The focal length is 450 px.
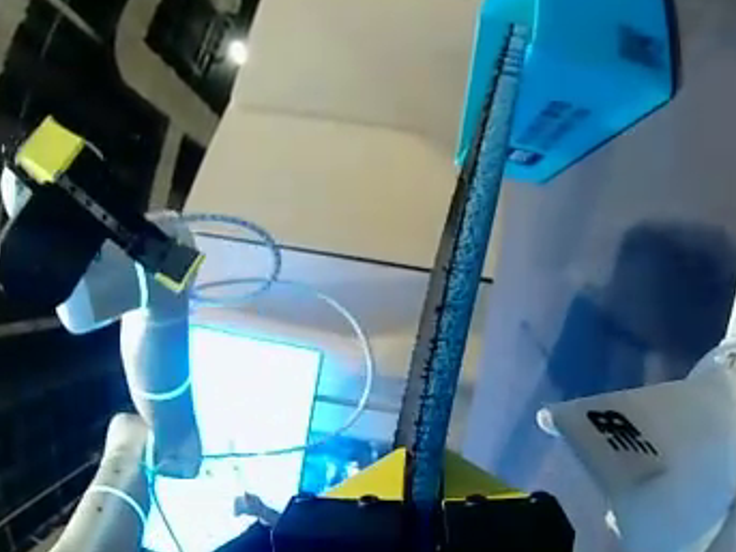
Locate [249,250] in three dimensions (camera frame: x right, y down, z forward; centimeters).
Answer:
(-49.6, -10.8, 184.9)

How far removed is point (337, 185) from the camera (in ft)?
6.253

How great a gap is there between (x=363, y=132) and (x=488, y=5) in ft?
4.540

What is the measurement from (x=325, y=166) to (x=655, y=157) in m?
1.692

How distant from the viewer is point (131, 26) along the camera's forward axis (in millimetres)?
3890

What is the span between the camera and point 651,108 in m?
0.347

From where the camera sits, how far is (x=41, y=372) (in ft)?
12.514

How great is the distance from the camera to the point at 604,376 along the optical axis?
0.387m

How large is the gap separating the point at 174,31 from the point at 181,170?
1.749 metres

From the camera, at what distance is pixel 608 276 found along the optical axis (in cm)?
41.3

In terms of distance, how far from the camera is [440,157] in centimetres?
195.2

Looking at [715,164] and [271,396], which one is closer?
[715,164]

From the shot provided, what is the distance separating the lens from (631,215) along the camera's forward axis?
379 millimetres

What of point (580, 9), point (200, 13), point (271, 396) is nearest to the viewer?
point (580, 9)

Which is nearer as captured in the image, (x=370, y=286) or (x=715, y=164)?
(x=715, y=164)

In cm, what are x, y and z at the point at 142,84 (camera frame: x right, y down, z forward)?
(-262.7, -215.3, 437.6)

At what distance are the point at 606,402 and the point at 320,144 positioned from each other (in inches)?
77.44
